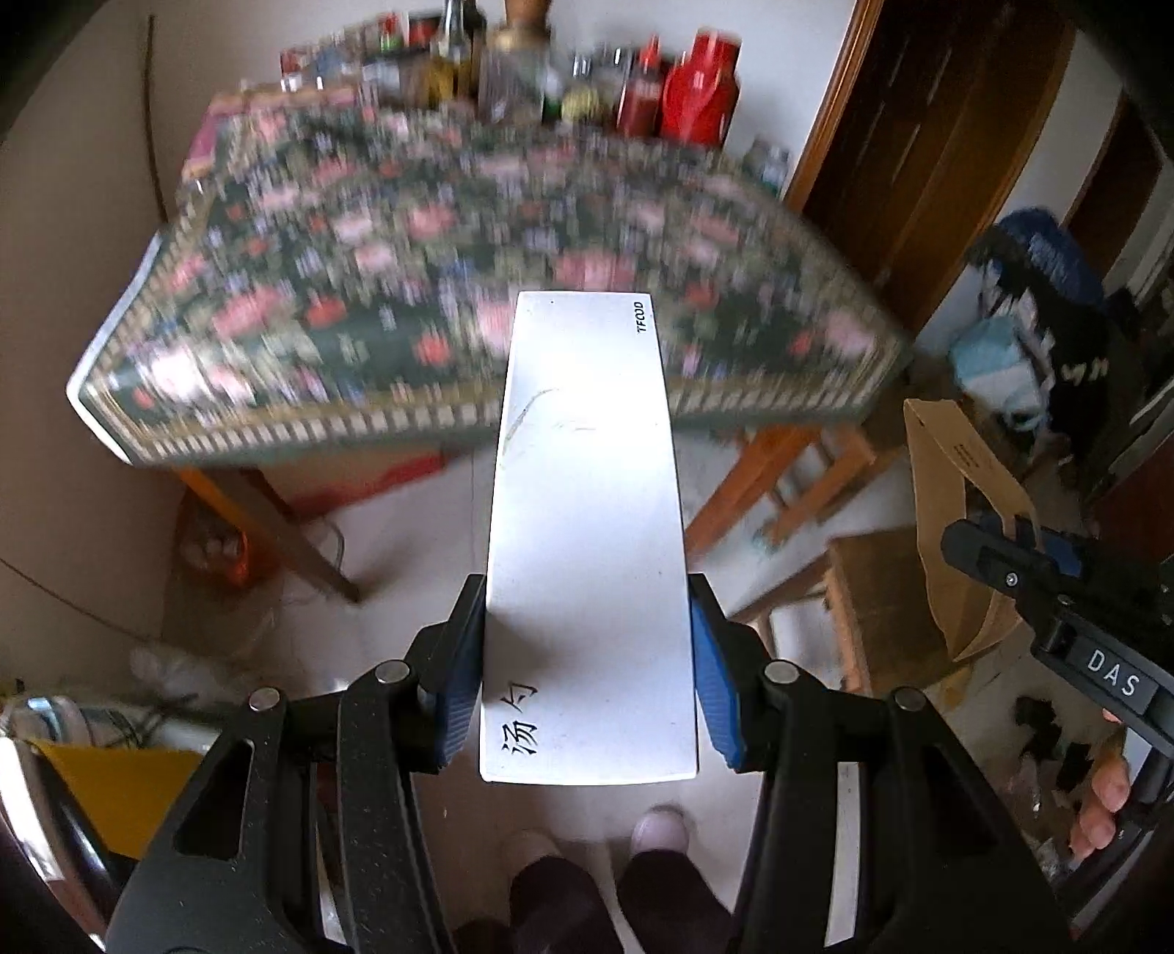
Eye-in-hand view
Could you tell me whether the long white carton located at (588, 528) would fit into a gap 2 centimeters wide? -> No
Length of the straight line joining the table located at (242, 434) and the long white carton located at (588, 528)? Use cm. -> 32.5
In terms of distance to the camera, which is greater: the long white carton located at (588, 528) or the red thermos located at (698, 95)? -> red thermos
